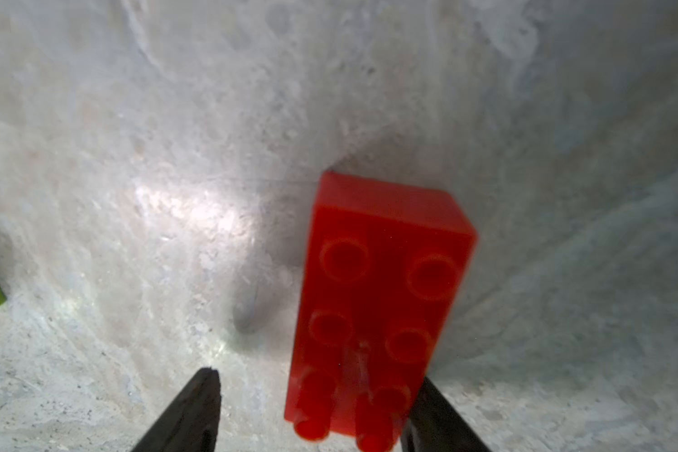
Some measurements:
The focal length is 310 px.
Determine the left-right offset of the red brick at (x=382, y=299) from the fingertips.
1.7 centimeters right
by how far is the red brick at (x=382, y=299) above or below the gripper axis in the wrist cam image
4.3 centimeters up
